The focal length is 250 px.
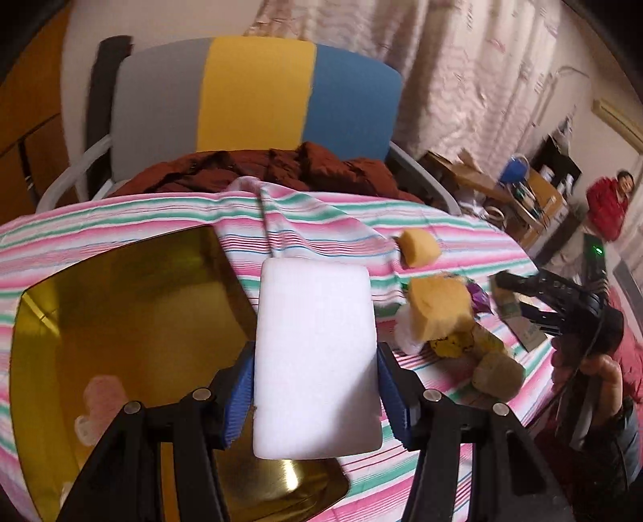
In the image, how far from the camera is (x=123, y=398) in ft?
0.497

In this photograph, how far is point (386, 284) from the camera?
0.323 meters

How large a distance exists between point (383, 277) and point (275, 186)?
23.9 cm

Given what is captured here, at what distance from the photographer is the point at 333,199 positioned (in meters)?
0.428

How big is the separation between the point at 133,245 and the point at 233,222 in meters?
0.152

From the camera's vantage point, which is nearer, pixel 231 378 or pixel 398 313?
pixel 231 378

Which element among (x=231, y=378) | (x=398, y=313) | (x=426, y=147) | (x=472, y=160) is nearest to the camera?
(x=231, y=378)

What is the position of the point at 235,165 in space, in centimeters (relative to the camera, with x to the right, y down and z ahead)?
(-20.3, -29.1, 55.0)

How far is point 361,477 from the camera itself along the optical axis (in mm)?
158

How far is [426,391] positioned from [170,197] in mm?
429

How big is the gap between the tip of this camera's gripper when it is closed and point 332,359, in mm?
27

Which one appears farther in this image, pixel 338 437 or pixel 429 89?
pixel 429 89

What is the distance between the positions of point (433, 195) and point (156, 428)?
83.6cm

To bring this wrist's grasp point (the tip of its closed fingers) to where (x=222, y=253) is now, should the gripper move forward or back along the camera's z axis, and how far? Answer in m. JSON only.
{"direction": "forward", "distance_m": 0.096}

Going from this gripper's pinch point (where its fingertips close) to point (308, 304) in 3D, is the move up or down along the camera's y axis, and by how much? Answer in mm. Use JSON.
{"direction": "up", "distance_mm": 24}

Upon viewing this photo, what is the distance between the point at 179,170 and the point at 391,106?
2.673 ft

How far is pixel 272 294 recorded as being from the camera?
11.5cm

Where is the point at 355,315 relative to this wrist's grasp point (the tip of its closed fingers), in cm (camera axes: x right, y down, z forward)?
(1.9, -1.8, -1.3)

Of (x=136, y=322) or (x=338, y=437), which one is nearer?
(x=338, y=437)

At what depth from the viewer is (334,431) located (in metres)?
0.090

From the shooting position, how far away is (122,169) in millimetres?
655

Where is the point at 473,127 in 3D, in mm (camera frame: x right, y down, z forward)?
(778, -760, 857)

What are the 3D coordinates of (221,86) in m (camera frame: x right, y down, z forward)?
(-0.315, -0.649, 0.590)

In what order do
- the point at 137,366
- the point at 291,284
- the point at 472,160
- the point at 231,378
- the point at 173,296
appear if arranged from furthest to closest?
1. the point at 472,160
2. the point at 173,296
3. the point at 137,366
4. the point at 291,284
5. the point at 231,378

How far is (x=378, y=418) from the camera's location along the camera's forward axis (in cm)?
9.6

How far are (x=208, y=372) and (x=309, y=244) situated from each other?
0.683 feet

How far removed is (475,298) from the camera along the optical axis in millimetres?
304
